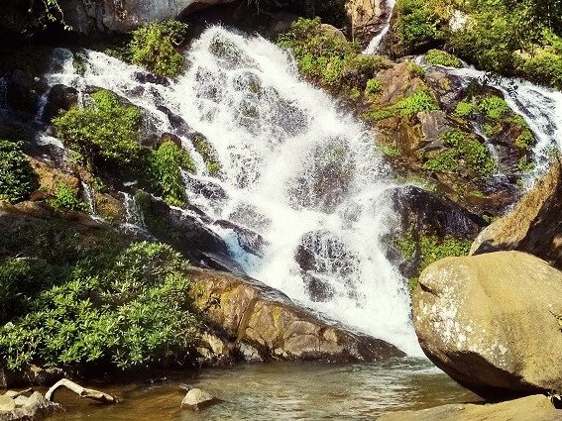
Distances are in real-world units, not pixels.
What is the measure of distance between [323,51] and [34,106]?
11102 millimetres

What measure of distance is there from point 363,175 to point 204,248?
631cm

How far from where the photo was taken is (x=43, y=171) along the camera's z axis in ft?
52.6

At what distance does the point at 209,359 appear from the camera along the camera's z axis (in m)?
10.9

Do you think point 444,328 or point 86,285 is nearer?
point 444,328

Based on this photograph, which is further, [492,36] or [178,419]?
[492,36]

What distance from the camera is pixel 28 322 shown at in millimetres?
9246

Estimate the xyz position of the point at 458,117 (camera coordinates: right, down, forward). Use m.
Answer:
(5.55, -2.92, 21.09)

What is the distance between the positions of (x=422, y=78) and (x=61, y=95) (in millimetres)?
11623

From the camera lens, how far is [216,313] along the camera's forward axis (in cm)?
1179

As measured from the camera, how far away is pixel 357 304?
14.2 m

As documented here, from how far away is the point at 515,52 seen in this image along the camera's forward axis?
23872mm

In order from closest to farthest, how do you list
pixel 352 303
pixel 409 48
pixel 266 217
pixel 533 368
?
pixel 533 368 → pixel 352 303 → pixel 266 217 → pixel 409 48

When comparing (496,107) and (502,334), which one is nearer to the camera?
(502,334)

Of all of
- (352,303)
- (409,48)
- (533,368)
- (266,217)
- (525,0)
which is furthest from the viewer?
(409,48)

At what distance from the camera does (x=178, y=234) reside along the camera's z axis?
15063 millimetres

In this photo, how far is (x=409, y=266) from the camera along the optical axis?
1551cm

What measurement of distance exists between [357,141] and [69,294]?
43.0ft

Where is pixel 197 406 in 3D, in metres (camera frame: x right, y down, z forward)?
(-0.98, 2.30, 7.82)

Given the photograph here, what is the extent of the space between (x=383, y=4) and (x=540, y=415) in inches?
1033

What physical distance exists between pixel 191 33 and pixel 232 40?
1574mm

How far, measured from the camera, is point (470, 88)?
22.0 meters

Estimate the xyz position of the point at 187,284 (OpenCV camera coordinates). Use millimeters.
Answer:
(-1549, 1235, 11086)
